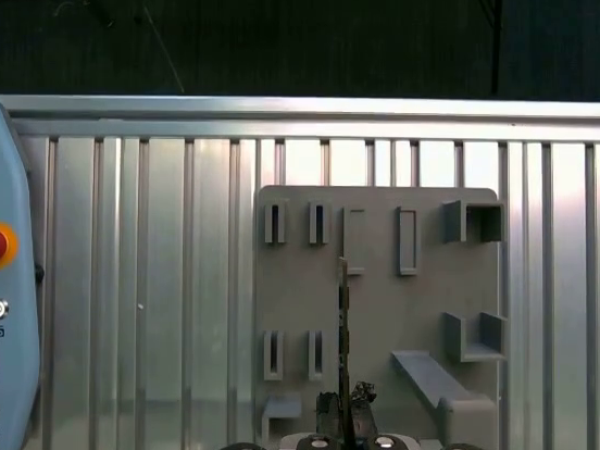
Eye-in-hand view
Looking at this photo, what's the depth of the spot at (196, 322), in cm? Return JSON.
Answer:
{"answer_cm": 37.2}
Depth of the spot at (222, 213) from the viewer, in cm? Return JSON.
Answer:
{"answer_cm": 37.6}
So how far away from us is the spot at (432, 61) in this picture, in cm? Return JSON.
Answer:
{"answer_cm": 121.6}
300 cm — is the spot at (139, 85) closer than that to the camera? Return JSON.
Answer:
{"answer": true}
